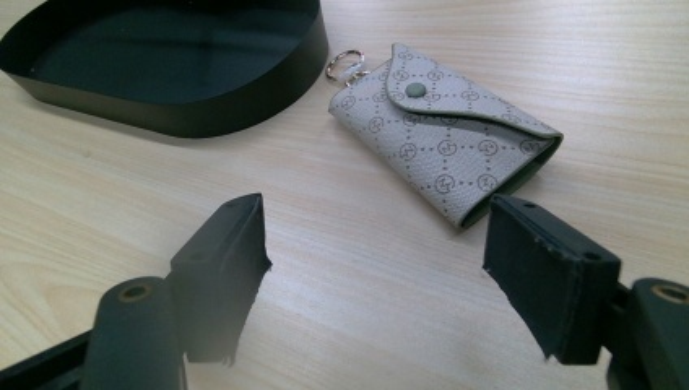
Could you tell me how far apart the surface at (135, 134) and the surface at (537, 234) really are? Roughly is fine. 25 centimetres
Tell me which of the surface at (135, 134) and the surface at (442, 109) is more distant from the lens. the surface at (135, 134)
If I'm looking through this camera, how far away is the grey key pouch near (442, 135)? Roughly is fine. 17 centimetres
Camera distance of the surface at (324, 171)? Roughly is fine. 19 centimetres
